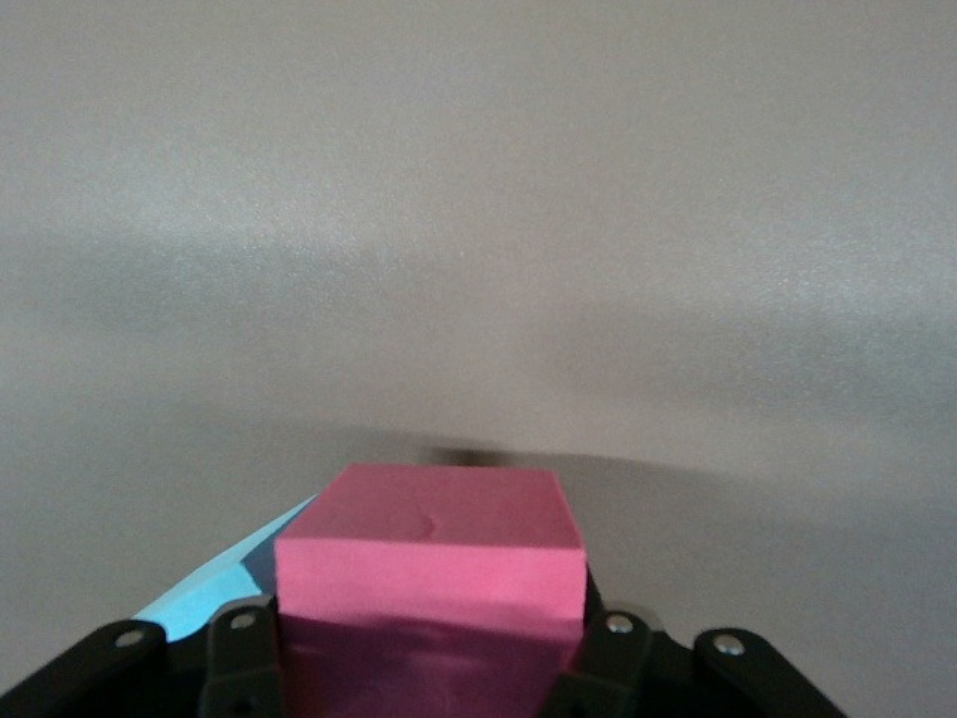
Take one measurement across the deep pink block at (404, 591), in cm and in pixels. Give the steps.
Physical size ≈ 5.9 cm
Opposite edges: (278, 591), (583, 591)
Apparent size = 583 − 278 = 305 px
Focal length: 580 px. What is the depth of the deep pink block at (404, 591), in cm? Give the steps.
Depth = focal length × physical size ÷ apparent size = 580 × 5.9 ÷ 305 = 11.2 cm
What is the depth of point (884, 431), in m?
0.184
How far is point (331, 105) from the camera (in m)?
0.193
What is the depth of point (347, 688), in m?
0.113
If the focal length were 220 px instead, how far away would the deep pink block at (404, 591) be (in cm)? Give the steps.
Depth = focal length × physical size ÷ apparent size = 220 × 5.9 ÷ 305 = 4.3 cm
